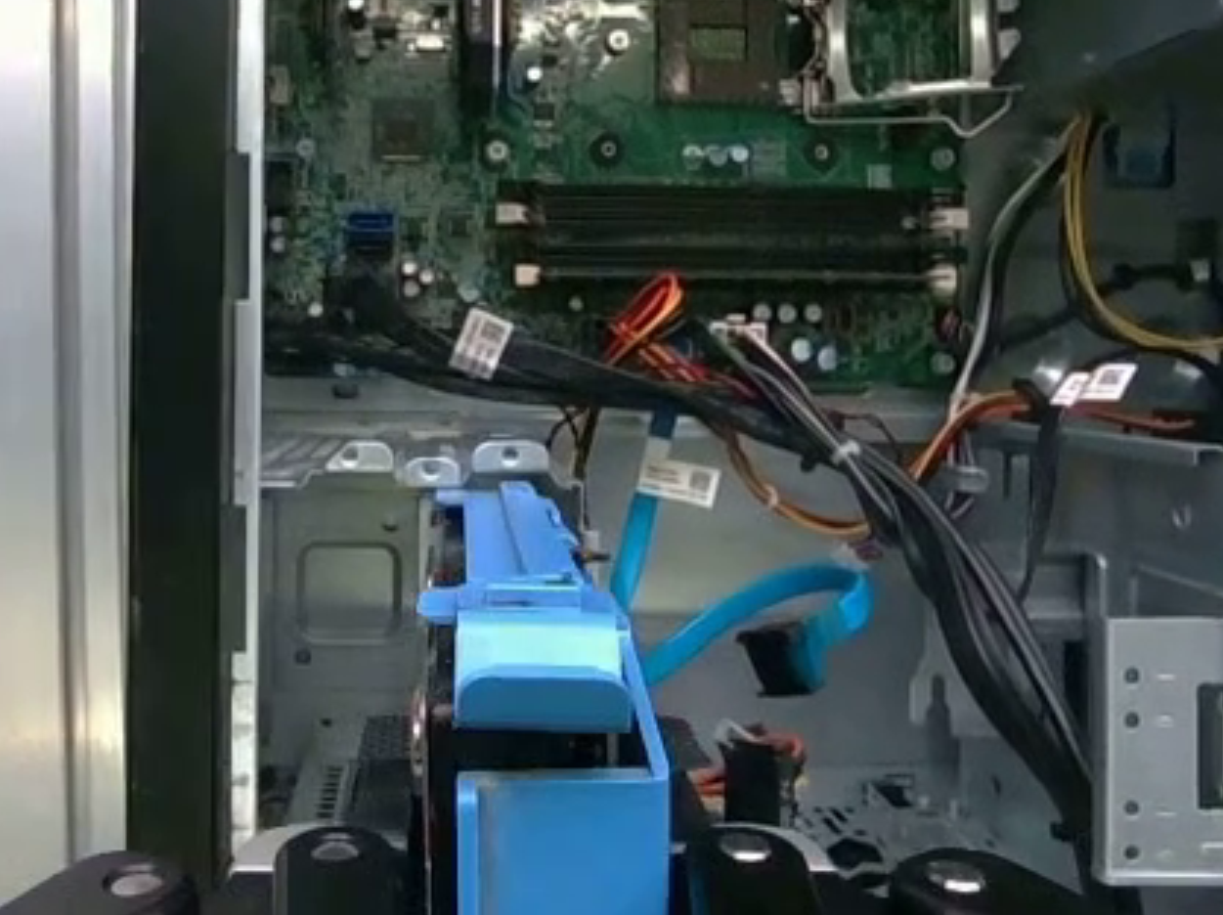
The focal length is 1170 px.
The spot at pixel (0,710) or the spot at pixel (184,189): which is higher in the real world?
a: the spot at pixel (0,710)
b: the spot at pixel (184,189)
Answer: b
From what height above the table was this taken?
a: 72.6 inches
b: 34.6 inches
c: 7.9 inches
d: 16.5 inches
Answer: d
